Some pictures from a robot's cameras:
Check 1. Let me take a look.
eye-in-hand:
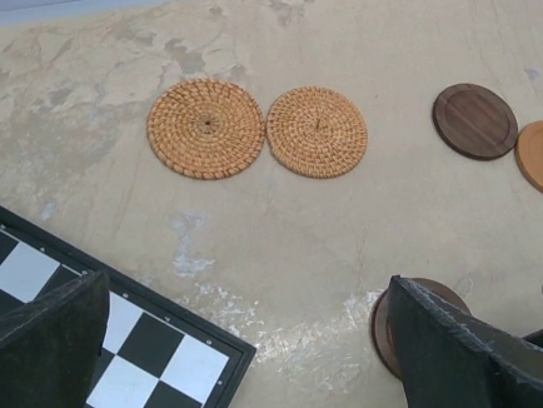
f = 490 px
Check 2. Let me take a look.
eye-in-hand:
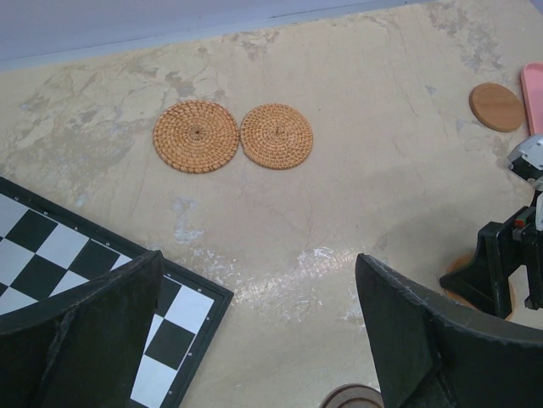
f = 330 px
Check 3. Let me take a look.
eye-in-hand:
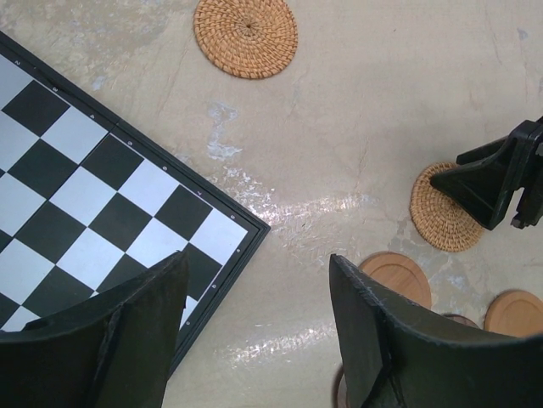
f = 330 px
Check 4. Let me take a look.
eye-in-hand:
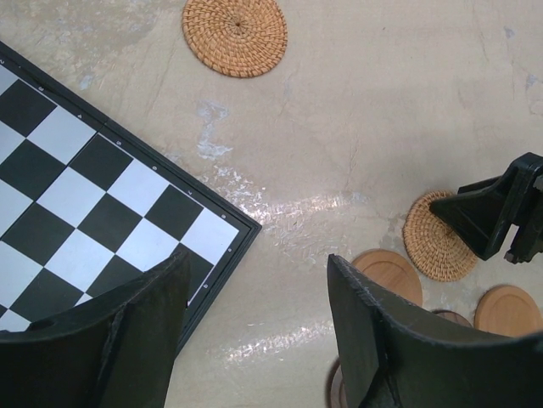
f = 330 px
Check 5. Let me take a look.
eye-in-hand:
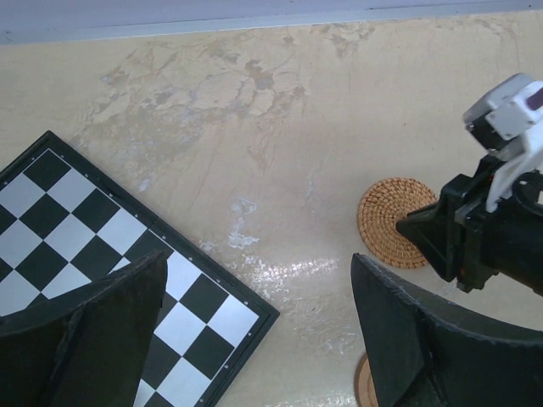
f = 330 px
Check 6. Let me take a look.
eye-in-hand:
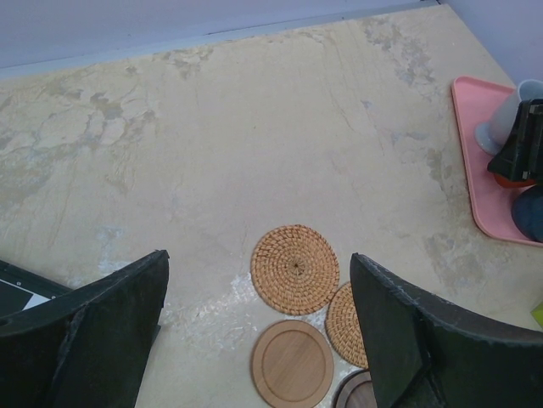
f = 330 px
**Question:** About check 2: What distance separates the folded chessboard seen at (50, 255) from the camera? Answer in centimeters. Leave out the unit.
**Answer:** 32.5

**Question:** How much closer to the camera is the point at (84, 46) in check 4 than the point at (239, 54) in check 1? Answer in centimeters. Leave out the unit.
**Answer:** 19.5

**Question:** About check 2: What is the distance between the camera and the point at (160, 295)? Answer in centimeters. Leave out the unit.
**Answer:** 32.7

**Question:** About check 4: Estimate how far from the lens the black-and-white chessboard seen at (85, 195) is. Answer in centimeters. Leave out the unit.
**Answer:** 26.1

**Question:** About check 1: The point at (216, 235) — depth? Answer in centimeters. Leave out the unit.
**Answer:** 41.0

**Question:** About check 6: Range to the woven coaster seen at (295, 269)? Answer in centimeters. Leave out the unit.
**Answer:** 39.3

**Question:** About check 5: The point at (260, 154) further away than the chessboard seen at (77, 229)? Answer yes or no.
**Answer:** yes

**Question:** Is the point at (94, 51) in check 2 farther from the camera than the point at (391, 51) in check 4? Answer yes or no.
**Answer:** yes

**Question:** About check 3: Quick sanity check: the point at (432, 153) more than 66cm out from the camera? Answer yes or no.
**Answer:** no

